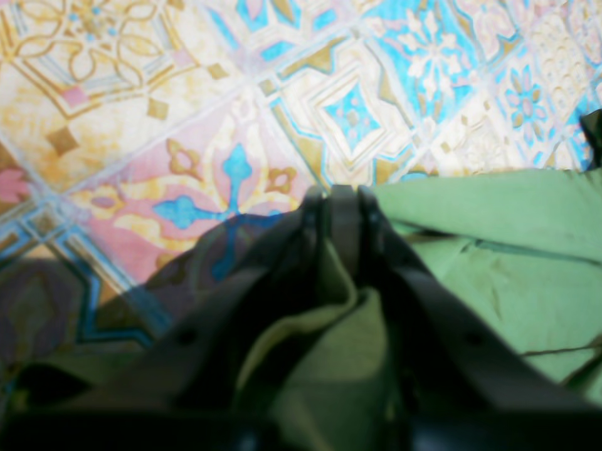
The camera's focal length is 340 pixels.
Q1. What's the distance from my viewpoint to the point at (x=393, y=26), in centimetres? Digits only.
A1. 21

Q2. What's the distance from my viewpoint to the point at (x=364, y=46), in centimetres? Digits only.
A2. 20

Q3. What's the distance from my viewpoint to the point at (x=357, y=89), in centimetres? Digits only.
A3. 19

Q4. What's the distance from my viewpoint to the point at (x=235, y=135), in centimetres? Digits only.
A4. 16

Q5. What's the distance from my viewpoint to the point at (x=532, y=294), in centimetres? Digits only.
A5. 22

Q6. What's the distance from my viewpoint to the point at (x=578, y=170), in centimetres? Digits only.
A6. 30

